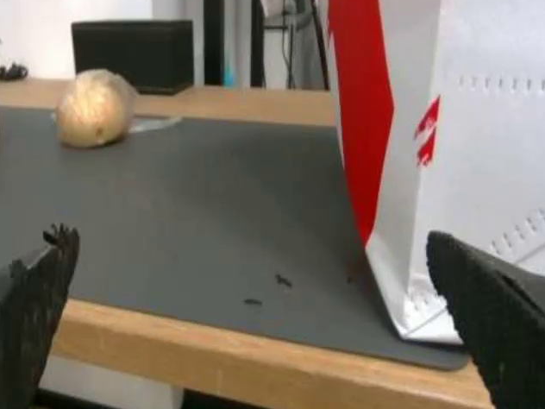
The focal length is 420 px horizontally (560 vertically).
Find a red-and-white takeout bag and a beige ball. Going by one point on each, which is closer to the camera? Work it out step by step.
Red-and-white takeout bag: at (494, 124), depth ≈ 19.2 cm
Beige ball: at (93, 106), depth ≈ 48.3 cm
Compare the depths: 19.2 < 48.3
Closer: red-and-white takeout bag
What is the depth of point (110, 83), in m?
0.498
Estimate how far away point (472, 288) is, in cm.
10.3
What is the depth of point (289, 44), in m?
1.907
